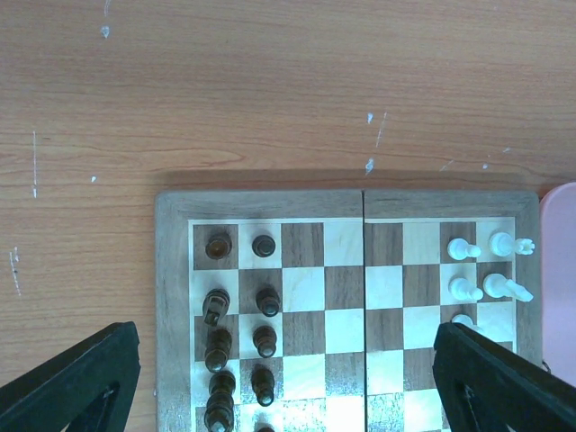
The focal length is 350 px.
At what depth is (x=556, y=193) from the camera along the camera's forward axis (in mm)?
284

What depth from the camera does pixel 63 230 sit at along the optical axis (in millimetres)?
247

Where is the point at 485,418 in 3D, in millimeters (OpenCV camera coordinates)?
(45, 45, 78)

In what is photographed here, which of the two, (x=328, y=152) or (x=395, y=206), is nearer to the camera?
(x=395, y=206)

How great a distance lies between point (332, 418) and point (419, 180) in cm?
19.1

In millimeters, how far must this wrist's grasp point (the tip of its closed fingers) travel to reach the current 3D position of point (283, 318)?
151

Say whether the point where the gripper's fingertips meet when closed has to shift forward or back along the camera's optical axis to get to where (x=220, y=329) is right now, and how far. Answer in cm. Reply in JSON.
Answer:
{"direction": "forward", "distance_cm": 14.0}

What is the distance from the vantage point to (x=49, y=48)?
0.811 ft

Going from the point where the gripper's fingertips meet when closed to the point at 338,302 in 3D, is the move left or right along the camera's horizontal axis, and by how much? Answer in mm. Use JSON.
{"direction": "right", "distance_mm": 37}

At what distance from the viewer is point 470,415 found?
0.08 meters

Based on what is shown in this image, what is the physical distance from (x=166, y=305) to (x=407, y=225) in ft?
0.58

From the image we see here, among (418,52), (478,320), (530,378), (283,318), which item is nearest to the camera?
(530,378)

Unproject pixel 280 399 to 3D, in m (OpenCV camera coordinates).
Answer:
(-0.003, 0.125, 0.241)

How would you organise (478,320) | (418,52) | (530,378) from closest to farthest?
(530,378) → (478,320) → (418,52)

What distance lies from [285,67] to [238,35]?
43 millimetres

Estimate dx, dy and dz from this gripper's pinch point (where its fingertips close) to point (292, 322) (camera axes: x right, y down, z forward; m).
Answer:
(0.004, 0.038, 0.147)

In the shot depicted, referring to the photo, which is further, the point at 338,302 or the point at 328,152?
the point at 328,152

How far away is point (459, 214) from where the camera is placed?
26.0 cm

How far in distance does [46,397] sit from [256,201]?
7.36 inches

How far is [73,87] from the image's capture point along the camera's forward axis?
24.9 cm

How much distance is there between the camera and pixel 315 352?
0.802ft

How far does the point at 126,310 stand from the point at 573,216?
370 millimetres

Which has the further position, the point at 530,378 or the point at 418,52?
the point at 418,52

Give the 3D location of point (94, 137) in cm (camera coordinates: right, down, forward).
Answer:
(-13.6, -5.8, 25.1)

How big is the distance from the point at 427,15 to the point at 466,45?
0.04 metres

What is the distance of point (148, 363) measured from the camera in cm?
25.4

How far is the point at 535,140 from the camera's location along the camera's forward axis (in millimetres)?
297
